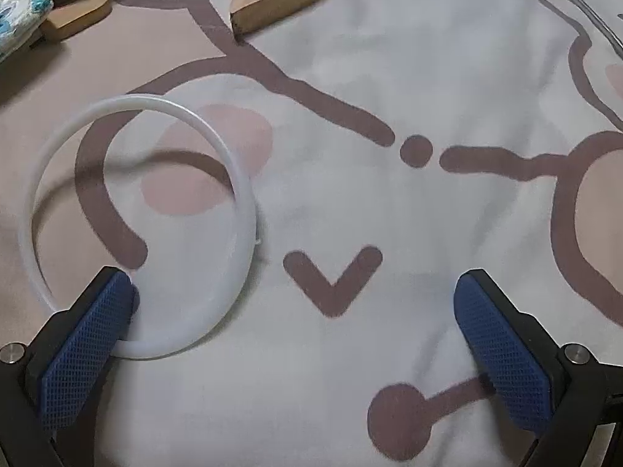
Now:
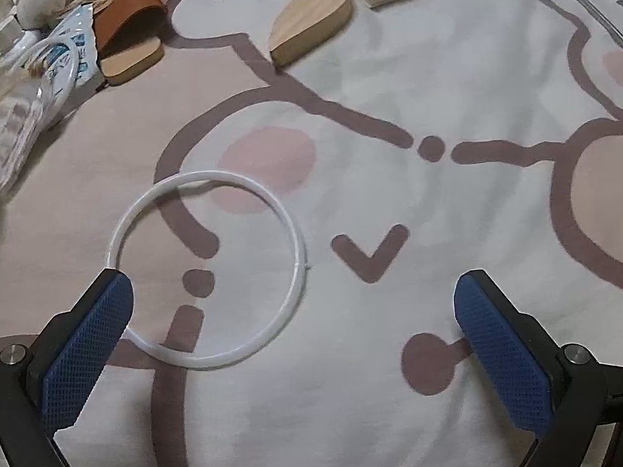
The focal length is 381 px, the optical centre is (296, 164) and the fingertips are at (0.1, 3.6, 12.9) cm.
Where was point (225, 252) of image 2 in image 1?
[153, 259]
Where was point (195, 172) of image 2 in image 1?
[129, 150]
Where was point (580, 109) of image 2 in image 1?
[584, 119]
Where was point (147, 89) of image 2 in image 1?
[87, 48]
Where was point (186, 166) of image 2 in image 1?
[117, 143]
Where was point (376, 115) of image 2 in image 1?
[352, 102]
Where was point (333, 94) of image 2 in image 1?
[302, 73]
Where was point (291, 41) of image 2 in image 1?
[257, 5]
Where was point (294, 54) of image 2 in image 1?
[259, 22]
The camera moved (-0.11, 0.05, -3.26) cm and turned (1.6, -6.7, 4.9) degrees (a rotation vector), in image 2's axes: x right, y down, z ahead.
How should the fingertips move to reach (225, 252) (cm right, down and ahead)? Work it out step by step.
Match in image 1: (153, 259)
Lens distortion: too large to triangulate
Depth by eye ≈ 14.3 cm
Right of the camera = (x − centre x) × depth ÷ focal length = (225 − 296) × 14.3 ÷ 381 = -2.7 cm
Down from the camera = (y − centre y) × depth ÷ focal length = (252 − 164) × 14.3 ÷ 381 = 3.3 cm
Offset = (right, down, depth) − fingertips = (-2.7, 3.3, 14.3) − (0.1, 3.6, 12.9) = (-2.8, -0.3, 1.4) cm
Would the fingertips close on that exact spot? maybe
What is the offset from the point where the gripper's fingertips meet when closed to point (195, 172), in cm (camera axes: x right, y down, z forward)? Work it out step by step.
Match in image 1: (129, 150)
Lens distortion: too large to triangulate
Depth by eye ≈ 16.4 cm
Right of the camera = (x − centre x) × depth ÷ focal length = (195 − 296) × 16.4 ÷ 381 = -4.3 cm
Down from the camera = (y − centre y) × depth ÷ focal length = (172 − 164) × 16.4 ÷ 381 = 0.3 cm
Offset = (right, down, depth) − fingertips = (-4.3, 0.3, 16.4) − (0.1, 3.6, 12.9) = (-4.4, -3.3, 3.5) cm
Would the fingertips close on that exact spot? no
